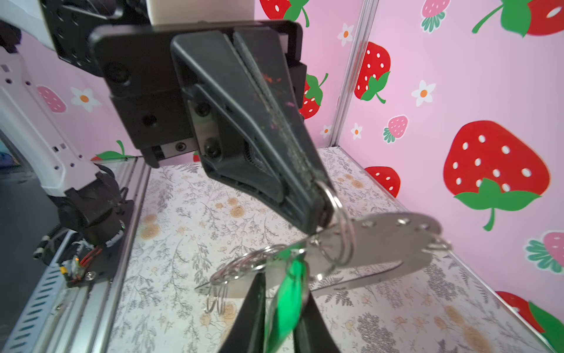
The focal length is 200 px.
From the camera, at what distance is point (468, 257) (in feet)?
1.564

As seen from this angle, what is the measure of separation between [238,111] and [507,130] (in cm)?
58.1

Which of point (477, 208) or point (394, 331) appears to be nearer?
point (394, 331)

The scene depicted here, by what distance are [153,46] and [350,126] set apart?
82.8 cm

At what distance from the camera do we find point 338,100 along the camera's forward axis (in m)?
0.810

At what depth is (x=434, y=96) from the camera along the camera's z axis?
0.514 meters

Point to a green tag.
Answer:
(286,302)

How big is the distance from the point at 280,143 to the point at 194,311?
1.308 feet

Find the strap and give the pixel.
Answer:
(384, 241)

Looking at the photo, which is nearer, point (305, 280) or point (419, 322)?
point (305, 280)

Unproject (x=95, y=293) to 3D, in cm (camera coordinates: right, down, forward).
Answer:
(-32.8, 20.4, 35.2)

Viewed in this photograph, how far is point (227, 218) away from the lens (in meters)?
0.507

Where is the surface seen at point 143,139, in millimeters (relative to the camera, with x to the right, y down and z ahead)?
(-68, -15, 99)

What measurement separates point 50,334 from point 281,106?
0.495 meters

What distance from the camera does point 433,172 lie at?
1.754 feet

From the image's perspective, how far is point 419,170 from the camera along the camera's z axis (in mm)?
568

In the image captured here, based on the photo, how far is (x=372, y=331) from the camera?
0.346 m

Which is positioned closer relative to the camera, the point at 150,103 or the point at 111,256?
the point at 150,103

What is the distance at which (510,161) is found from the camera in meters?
0.397
